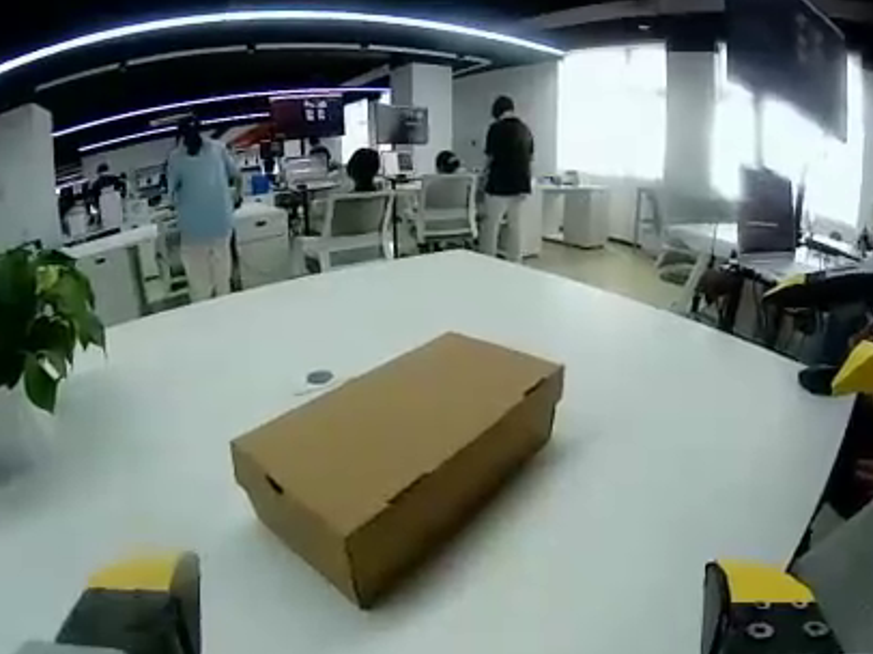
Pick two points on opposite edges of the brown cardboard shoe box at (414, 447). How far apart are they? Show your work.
Real span ≈ 17.1 cm
Opposite edges: (354, 376), (472, 514)
Span in the image = √((472 − 354)² + (514 − 376)²) = 182 px
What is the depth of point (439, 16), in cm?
369.4
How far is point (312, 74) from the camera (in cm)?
547.1
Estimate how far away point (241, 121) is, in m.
5.34
